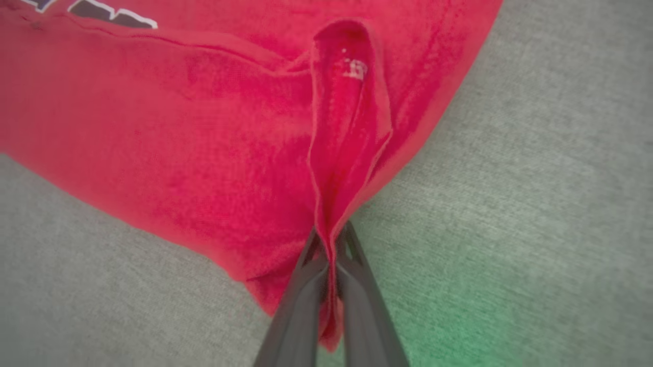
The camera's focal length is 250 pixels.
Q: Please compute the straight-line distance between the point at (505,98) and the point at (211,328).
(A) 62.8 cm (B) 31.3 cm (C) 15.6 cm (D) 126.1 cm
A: (C)
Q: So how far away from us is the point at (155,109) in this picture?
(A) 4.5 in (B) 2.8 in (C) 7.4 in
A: (A)
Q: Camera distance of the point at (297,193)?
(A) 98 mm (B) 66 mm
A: (A)
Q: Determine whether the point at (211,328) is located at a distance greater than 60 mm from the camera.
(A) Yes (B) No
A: (A)
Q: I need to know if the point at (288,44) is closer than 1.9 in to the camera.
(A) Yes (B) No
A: (B)
